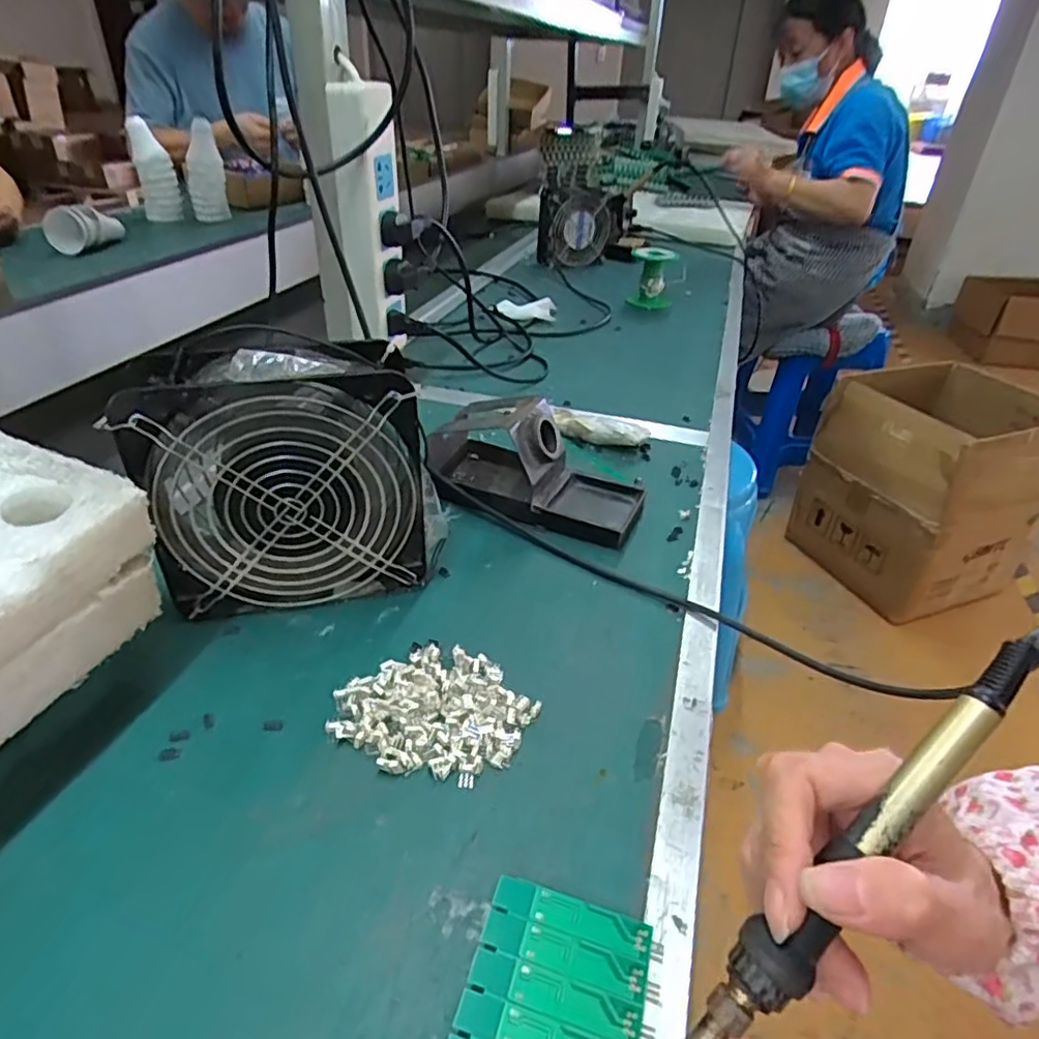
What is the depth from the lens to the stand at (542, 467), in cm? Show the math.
Edges: (442, 425), (628, 538)
Actual span parallel to the image plane ≈ 16.6 cm
Span in pixels = √((628 - 442)² + (538 - 425)²) = 218 px
Focal length ≈ 650 px
Distance from the camera = focal length × actual span / span in pixels = 650 × 16.6 / 218 = 49.5 cm
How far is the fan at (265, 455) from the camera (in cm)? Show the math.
Edges: (98, 429), (422, 431)
Actual span parallel to the image plane ≈ 19.1 cm
Span in pixels = √((422 - 98)² + (431 - 429)²) = 324 px
Distance from the camera = focal length × actual span / span in pixels = 650 × 19.1 / 324 = 38.3 cm
